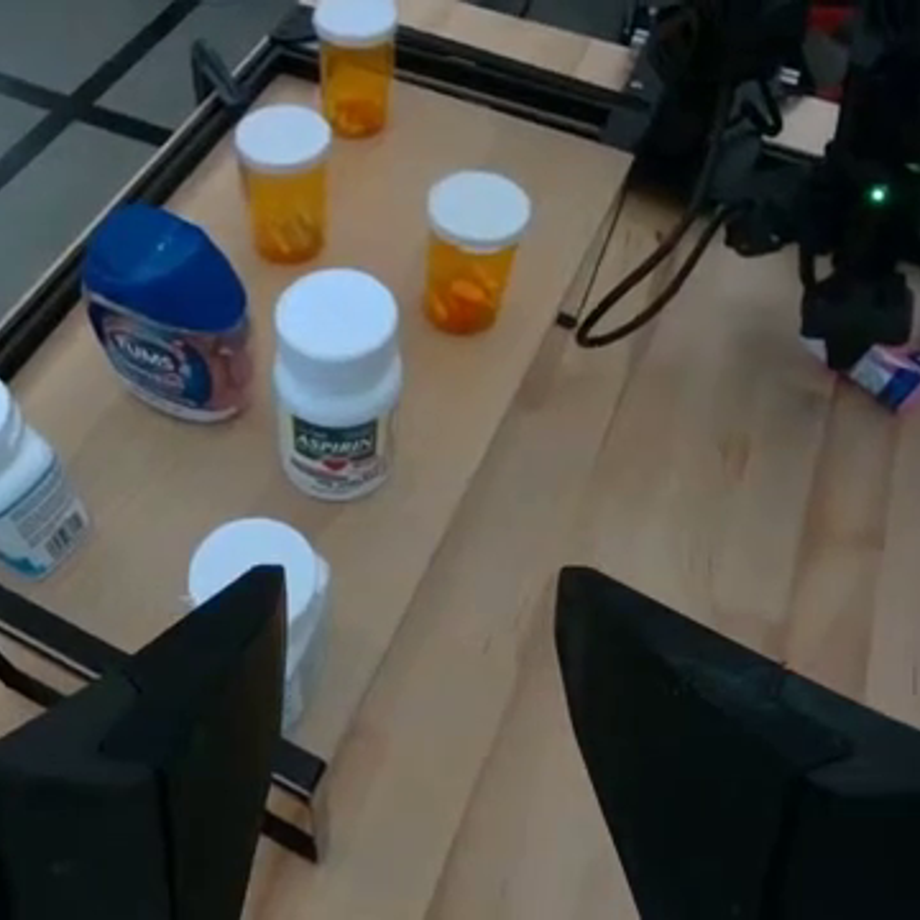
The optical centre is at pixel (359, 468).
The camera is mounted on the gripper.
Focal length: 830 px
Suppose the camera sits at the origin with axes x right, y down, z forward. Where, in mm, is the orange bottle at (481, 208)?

[54, -114, 361]

